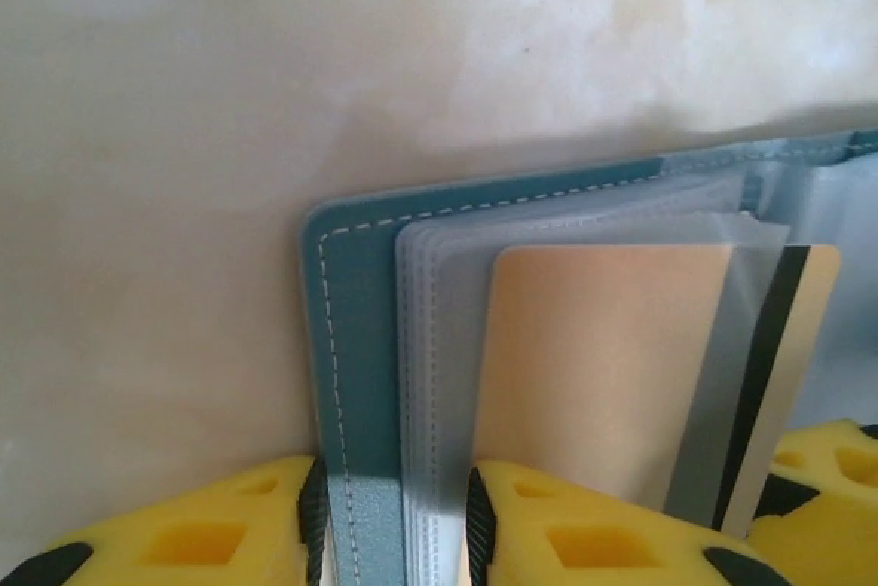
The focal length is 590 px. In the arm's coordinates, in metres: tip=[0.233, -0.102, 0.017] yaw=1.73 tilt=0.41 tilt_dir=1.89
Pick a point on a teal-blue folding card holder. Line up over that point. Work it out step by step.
Teal-blue folding card holder: pixel (352, 357)
Going straight down, the gripper lands at: (397, 486)
Gap right in the image ≈ -0.007 m
Gap up in the image ≈ 0.024 m
Image right, in the arm's axes = (cos(yaw), sin(yaw)) = (cos(1.73), sin(1.73)) = (-0.159, 0.987)
Image up, in the arm's axes = (-sin(yaw), cos(yaw)) = (-0.987, -0.159)
Move = gap right * image right + gap up * image up = -0.007 * (-0.159, 0.987) + 0.024 * (-0.987, -0.159) = (-0.023, -0.011) m
Goal = tip + move = (0.233, -0.102) + (-0.023, -0.011) = (0.210, -0.113) m
Distance to move = sqrt((-0.023)^2 + (-0.011)^2) = 0.025 m
Lined up to begin with (within 0.02 m)? 0.025 >= 0.02, so no
